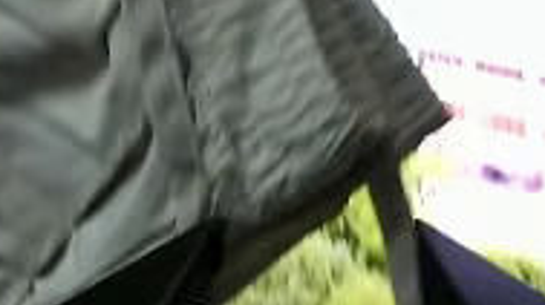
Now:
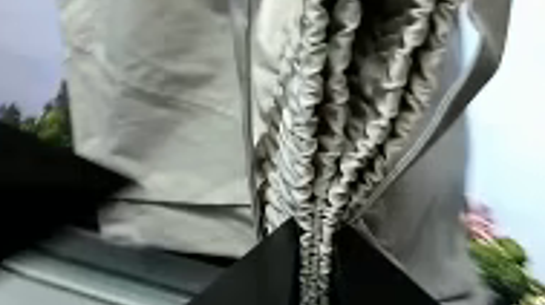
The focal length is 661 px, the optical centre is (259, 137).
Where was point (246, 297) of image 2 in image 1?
on the gripper
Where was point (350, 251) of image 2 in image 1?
on the gripper
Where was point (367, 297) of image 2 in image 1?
on the gripper
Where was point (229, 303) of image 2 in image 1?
on the gripper
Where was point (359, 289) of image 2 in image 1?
on the gripper
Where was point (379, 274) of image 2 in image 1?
on the gripper
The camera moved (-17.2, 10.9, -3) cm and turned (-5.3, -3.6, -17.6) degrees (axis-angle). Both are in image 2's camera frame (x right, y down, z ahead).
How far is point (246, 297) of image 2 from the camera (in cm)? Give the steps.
Same point in image 1: it moves with the camera, so can't triangulate
Depth by eye ≈ 11.7 cm
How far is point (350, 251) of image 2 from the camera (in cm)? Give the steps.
Same point in image 1: it moves with the camera, so can't triangulate
Depth by eye ≈ 14.0 cm
